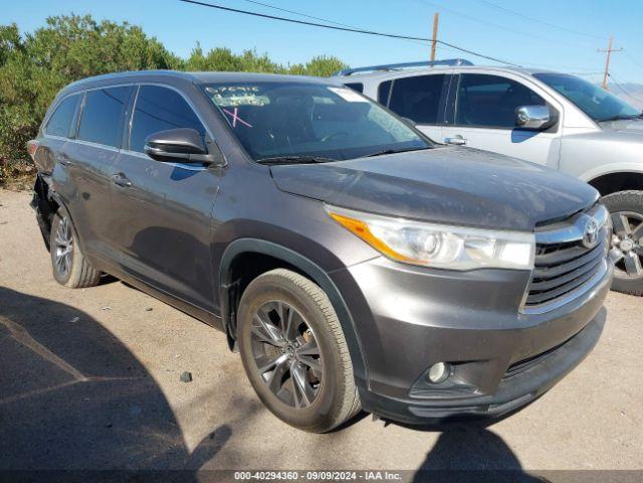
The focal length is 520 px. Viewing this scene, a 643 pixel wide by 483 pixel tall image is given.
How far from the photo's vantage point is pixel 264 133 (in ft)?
9.94

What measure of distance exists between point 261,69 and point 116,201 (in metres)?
18.0

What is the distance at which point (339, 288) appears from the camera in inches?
86.3

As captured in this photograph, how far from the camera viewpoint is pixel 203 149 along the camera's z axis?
112 inches

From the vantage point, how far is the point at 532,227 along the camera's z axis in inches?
85.2

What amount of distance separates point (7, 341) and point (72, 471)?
1754 mm

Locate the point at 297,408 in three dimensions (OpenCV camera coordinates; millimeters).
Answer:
(-118, 832, 2615)

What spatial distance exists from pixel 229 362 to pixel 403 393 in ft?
5.18

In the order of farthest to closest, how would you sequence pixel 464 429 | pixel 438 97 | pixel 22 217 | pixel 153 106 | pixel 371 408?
pixel 22 217 → pixel 438 97 → pixel 153 106 → pixel 464 429 → pixel 371 408

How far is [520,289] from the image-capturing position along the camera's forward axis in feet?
6.87

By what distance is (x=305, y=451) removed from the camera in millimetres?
2547

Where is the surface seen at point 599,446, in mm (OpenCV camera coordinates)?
(1353, 996, 2545)

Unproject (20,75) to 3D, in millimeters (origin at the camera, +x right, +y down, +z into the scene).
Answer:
(-6093, -3346, 10578)

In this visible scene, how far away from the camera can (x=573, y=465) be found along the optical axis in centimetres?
241

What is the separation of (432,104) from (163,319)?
3.70 meters

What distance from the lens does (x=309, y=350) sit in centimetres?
247

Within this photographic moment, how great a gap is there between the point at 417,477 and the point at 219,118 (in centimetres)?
213

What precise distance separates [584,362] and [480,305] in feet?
5.63

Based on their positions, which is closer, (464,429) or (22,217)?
(464,429)

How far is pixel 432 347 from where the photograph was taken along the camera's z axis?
6.73 feet

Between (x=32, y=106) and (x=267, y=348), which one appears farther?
(x=32, y=106)

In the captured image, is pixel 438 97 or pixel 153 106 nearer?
pixel 153 106

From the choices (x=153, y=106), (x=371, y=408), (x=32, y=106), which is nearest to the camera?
(x=371, y=408)
